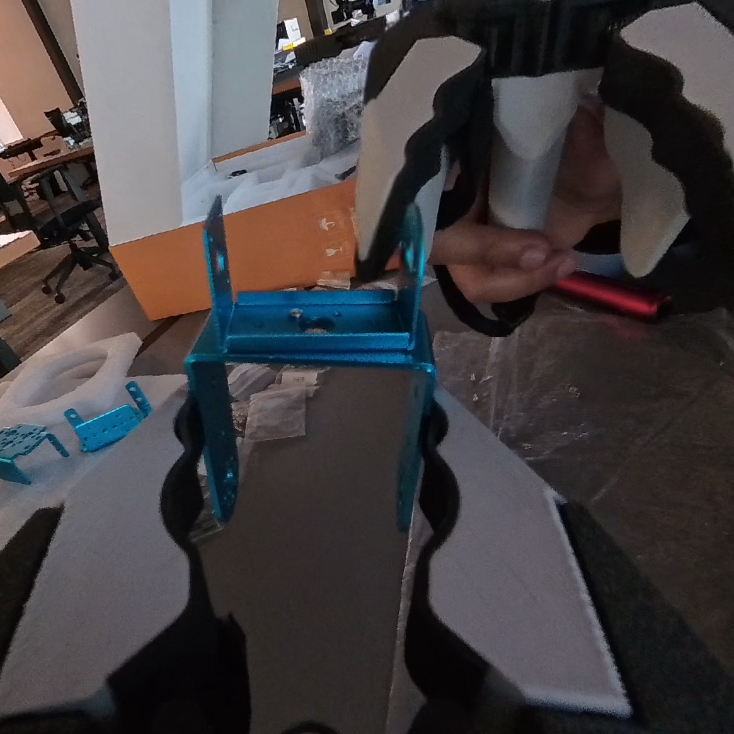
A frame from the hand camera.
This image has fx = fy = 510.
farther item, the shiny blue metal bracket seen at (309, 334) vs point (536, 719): The shiny blue metal bracket seen at (309, 334).
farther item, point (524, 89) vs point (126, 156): Point (126, 156).
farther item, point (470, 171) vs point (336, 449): Point (336, 449).
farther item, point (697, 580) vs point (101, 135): Point (101, 135).
